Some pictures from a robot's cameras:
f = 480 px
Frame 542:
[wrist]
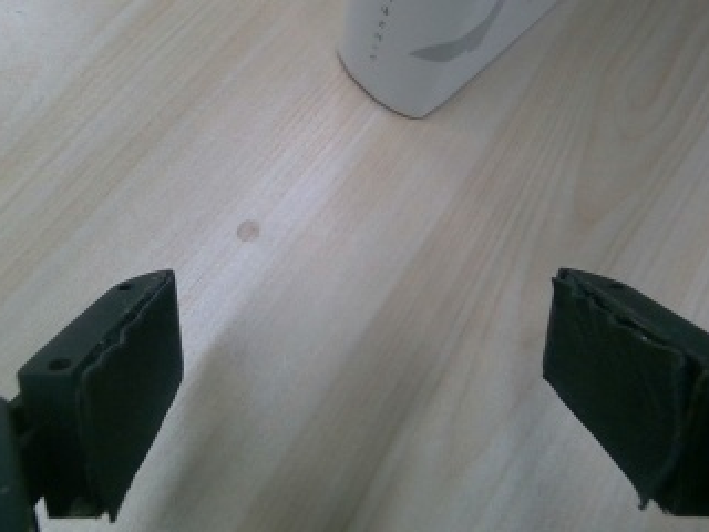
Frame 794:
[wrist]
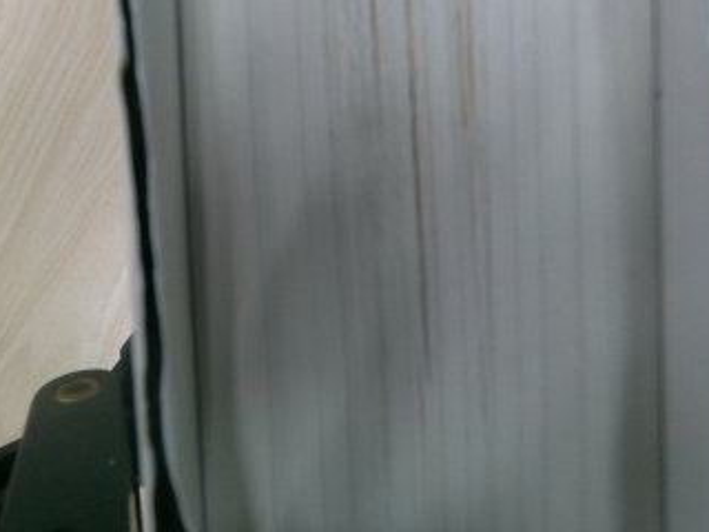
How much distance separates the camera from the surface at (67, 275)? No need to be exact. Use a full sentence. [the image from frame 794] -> The estimated depth of the surface at (67, 275) from the camera is 0.23 m.
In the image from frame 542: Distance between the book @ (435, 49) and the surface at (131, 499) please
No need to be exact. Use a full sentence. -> The Euclidean distance from the book @ (435, 49) to the surface at (131, 499) measures 0.13 m.
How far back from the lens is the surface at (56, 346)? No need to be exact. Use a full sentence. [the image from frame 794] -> The camera sees the surface at (56, 346) at a depth of 0.23 m.
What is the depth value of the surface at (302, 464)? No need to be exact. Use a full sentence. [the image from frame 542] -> The surface at (302, 464) sits 0.11 m from the camera.
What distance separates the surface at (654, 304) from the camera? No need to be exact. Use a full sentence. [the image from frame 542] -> Relative to the camera, the surface at (654, 304) sits at a depth of 0.08 m.
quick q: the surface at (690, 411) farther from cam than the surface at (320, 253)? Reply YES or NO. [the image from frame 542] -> NO.
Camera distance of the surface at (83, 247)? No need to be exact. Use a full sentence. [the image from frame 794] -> Seen from the camera, the surface at (83, 247) lies at a depth of 0.23 m.
